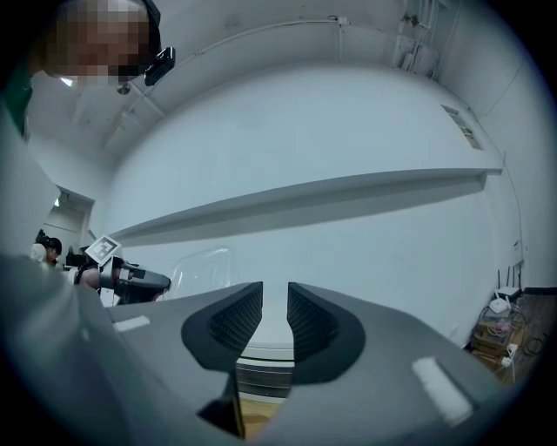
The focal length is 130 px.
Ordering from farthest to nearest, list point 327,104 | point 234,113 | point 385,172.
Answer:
point 234,113 → point 327,104 → point 385,172

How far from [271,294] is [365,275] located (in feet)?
1.72

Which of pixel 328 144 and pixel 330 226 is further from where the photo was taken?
pixel 330 226

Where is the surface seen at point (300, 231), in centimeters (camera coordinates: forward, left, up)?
(73.3, -12.7, -6.1)

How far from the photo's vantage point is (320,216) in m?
0.73

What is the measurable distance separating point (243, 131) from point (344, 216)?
79.5cm

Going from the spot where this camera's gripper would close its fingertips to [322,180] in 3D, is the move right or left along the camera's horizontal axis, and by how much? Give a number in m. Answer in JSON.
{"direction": "right", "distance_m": 0.222}

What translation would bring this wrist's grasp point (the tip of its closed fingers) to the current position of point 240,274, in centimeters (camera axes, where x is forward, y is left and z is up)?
(63.1, 21.7, -27.3)

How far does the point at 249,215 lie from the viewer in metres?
0.82

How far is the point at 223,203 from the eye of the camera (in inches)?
28.66

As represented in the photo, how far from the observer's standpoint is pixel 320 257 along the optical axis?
0.68 metres

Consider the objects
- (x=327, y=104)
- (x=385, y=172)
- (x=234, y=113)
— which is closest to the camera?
(x=385, y=172)

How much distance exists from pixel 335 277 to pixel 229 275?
24.30 inches

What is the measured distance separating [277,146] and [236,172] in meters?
0.26

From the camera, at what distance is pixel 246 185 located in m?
0.65

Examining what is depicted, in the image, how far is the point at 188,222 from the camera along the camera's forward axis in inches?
36.33

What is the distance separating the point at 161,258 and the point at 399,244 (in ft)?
5.79

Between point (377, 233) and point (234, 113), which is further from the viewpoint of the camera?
point (234, 113)

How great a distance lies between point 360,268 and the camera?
24.30 inches

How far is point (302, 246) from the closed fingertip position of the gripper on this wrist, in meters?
0.62

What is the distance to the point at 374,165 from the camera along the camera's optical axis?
1.727 ft

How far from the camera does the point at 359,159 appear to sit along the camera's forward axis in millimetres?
541

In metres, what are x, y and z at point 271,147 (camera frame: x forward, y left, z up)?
(0.653, 0.038, 0.391)

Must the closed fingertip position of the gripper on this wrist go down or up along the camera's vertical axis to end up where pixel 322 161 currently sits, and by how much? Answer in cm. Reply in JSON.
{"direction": "up", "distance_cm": 33.4}

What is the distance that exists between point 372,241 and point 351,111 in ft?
2.56

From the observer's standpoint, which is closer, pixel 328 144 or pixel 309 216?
pixel 328 144

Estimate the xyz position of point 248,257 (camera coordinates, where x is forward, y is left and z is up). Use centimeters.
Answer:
(75.5, 17.7, -22.0)
